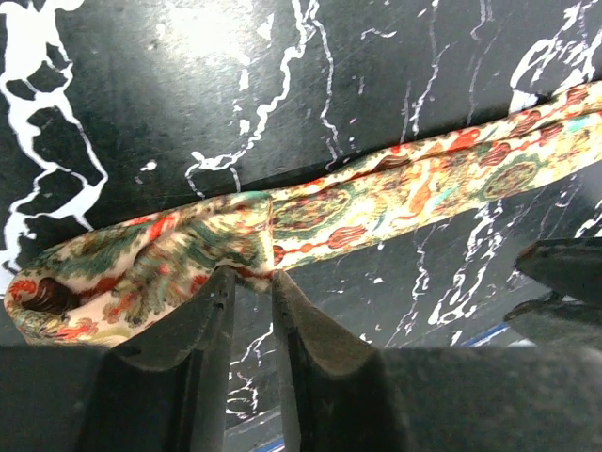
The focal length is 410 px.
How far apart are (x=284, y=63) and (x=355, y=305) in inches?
6.06

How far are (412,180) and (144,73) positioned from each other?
0.374 feet

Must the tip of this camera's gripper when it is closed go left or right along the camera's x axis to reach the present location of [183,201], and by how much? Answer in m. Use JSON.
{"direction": "left", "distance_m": 0.021}

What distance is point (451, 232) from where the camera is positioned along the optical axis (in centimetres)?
24.0

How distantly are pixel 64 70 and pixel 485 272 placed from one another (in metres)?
0.290

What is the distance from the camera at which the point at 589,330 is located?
0.366 ft

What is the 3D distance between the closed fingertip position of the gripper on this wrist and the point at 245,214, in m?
0.032

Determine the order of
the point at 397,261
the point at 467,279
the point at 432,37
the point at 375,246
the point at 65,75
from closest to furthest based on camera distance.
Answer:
1. the point at 65,75
2. the point at 432,37
3. the point at 375,246
4. the point at 397,261
5. the point at 467,279

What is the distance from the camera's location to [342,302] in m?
0.229

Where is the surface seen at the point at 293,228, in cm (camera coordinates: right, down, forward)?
(-0.3, 0.1, 15.5)

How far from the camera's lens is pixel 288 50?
121 mm

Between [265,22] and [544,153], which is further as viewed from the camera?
[544,153]

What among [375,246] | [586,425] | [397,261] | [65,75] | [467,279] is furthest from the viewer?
[467,279]

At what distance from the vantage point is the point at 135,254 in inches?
4.70

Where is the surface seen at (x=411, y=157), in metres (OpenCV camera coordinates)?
(0.045, -0.028, 0.172)

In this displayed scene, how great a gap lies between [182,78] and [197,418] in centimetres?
8.6

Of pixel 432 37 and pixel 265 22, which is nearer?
pixel 265 22

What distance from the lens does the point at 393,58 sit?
0.468 feet

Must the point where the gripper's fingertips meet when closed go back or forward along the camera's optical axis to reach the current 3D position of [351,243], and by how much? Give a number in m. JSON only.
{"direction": "forward", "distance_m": 0.029}

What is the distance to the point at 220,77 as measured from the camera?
0.378ft

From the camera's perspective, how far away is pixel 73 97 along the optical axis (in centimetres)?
9.8

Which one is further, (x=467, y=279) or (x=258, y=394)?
(x=467, y=279)

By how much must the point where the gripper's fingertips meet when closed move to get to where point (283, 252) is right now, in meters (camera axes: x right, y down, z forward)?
(0.011, -0.009, 0.013)

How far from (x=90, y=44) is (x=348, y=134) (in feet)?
0.300

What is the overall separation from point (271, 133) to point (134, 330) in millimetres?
76

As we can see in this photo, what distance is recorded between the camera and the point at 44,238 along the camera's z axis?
0.116m

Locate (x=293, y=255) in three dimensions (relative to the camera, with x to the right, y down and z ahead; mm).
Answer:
(-4, 12, 164)
